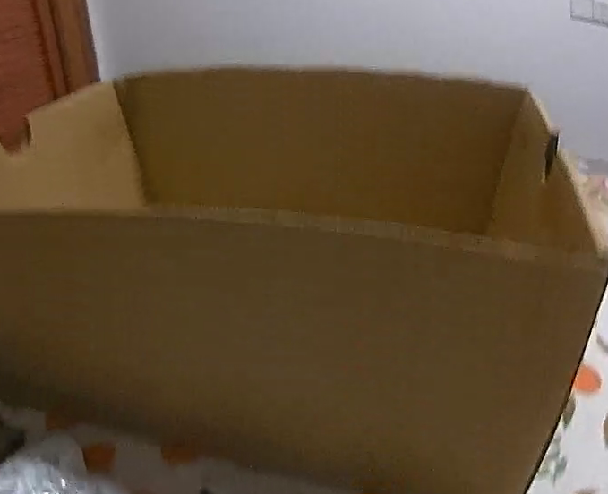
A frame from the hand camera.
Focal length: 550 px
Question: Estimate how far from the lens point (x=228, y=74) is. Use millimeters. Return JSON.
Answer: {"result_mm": 384}

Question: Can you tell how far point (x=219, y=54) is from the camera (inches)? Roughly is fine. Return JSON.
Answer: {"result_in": 83}

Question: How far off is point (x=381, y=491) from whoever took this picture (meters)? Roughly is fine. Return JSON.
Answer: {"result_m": 0.21}

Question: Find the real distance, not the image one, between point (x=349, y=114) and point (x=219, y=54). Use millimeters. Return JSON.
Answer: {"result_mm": 1908}

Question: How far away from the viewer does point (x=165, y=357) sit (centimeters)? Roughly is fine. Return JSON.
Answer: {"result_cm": 20}

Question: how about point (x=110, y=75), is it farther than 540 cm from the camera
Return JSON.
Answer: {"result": false}

